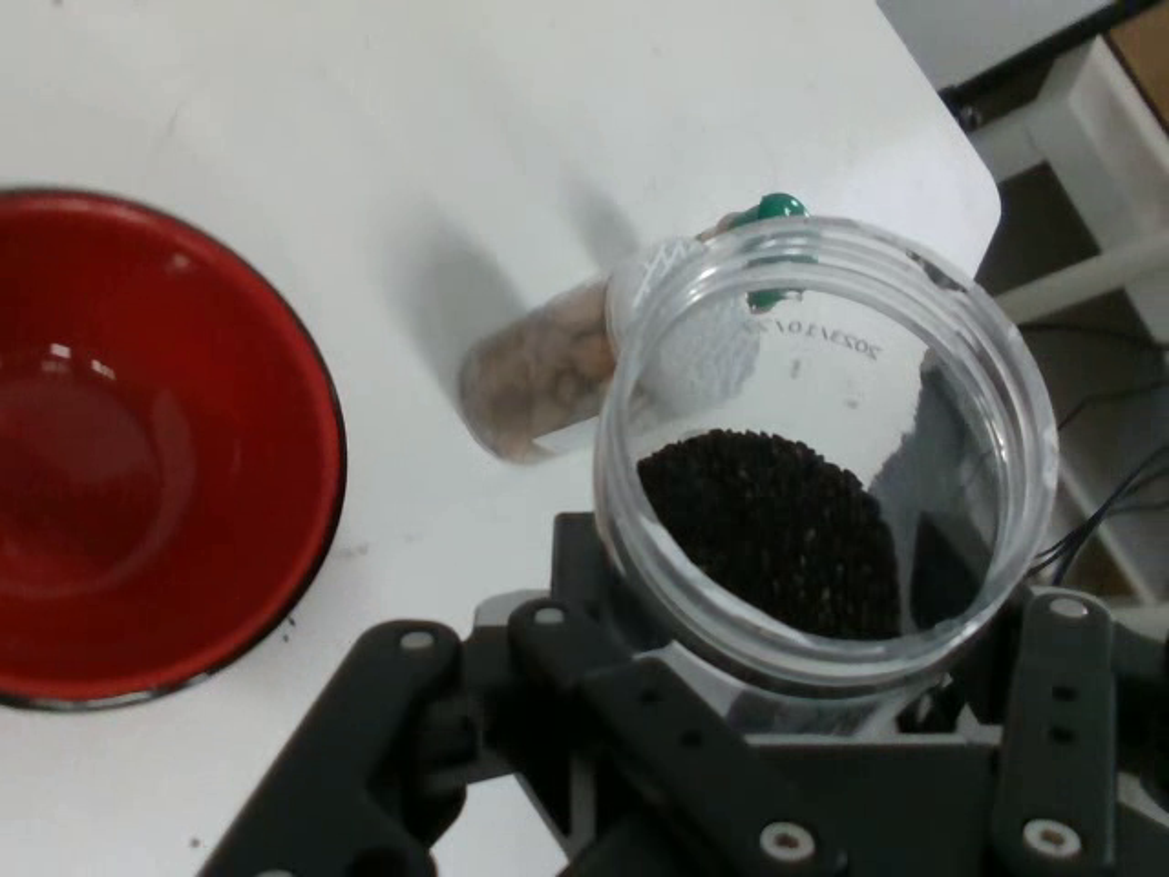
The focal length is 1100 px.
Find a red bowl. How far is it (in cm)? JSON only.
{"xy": [172, 433], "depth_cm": 38.9}
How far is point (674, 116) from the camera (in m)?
0.609
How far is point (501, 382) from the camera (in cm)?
45.8
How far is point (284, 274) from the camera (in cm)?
44.3
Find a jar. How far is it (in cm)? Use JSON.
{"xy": [874, 357], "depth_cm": 19.7}
